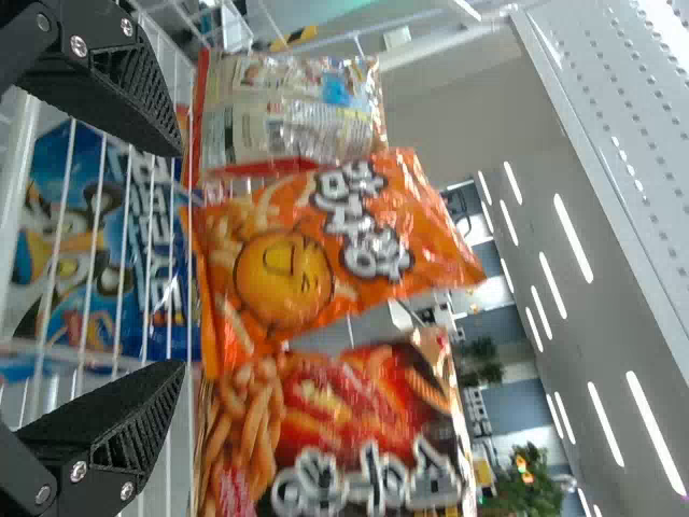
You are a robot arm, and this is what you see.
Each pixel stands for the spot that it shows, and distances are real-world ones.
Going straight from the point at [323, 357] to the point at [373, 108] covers 25.2cm.
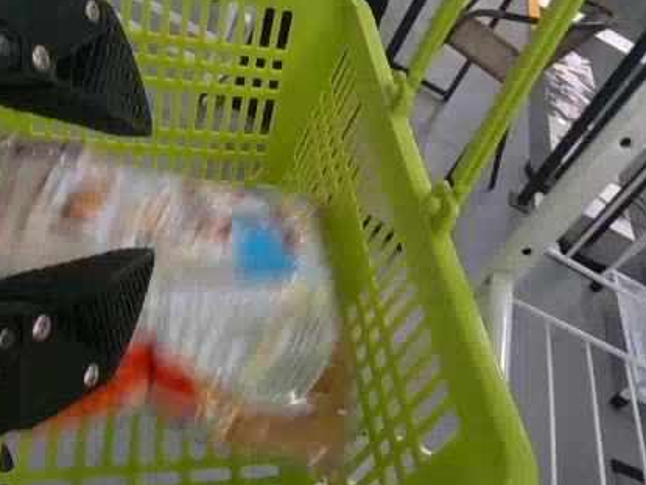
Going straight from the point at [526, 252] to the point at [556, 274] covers 193.1cm.
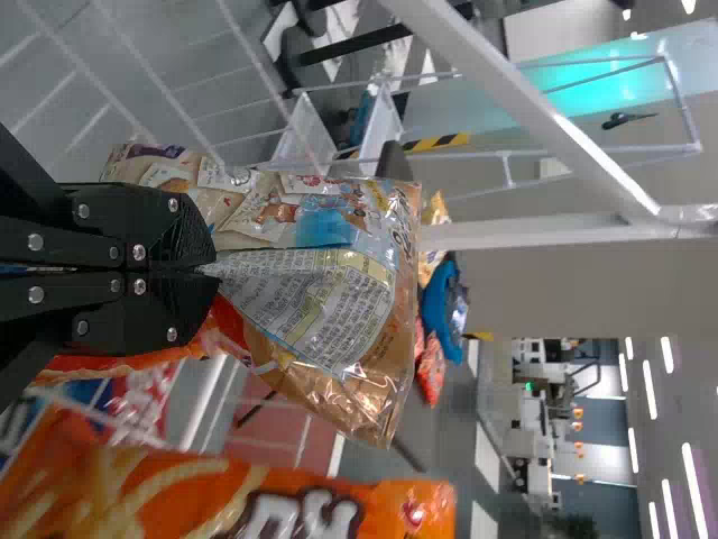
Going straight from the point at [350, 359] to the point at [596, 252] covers 170.0cm.
